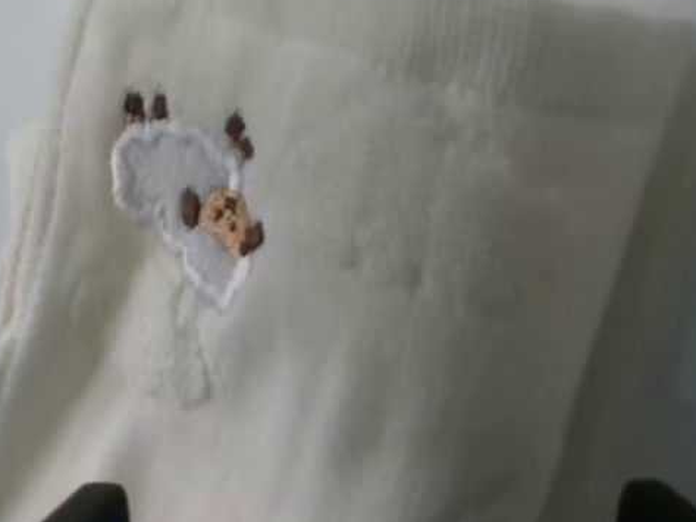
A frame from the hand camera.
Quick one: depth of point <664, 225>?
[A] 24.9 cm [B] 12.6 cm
B
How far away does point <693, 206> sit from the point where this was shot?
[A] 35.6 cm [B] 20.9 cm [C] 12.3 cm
C
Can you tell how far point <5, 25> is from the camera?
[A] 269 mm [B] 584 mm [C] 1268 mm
A
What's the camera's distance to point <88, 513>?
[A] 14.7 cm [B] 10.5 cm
B
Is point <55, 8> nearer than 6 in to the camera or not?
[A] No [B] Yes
A
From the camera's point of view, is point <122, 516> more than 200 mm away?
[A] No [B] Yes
A
